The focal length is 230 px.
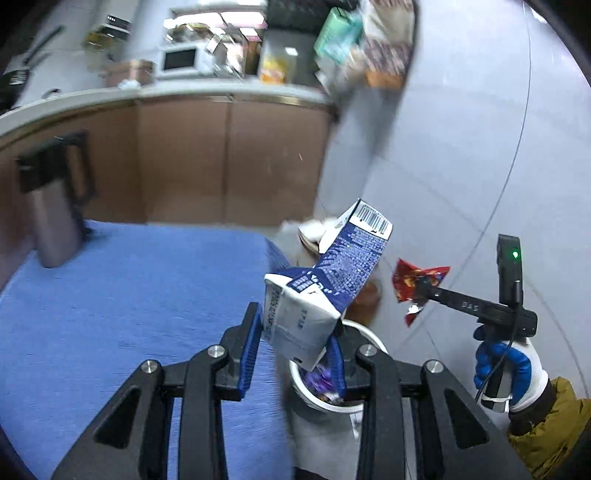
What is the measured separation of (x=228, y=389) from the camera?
6.2 cm

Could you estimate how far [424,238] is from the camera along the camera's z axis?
0.549 meters

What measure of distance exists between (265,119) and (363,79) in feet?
1.492

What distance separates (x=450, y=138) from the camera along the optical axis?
0.425 metres

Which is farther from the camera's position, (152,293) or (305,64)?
(305,64)

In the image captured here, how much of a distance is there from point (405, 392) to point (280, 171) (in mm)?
1040

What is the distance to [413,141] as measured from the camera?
0.574 m

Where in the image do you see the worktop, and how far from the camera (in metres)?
(178, 87), 0.693 metres

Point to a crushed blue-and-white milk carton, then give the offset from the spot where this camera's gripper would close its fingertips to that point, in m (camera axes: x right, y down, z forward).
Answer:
[321, 284], offset (0.015, -0.017, -0.021)

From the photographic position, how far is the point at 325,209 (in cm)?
98.6

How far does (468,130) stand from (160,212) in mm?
1311

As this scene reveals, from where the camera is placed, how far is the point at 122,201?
2.508 ft

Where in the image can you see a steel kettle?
(55, 207)

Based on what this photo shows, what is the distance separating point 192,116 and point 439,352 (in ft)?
3.976

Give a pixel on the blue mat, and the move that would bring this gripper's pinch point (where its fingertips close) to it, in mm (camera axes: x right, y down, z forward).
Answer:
(129,314), offset (-237, 62, 127)

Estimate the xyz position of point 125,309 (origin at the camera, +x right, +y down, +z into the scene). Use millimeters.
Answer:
(-249, 92, 261)

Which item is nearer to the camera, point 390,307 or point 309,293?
point 309,293

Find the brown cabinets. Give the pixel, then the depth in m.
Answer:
(229, 159), 0.943 m

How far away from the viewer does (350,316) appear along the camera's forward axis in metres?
0.757

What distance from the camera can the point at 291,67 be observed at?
1.058 m

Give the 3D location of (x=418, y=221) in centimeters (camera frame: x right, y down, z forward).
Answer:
(36.3, -7.5, 57.7)

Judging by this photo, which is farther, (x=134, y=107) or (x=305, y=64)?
(x=305, y=64)
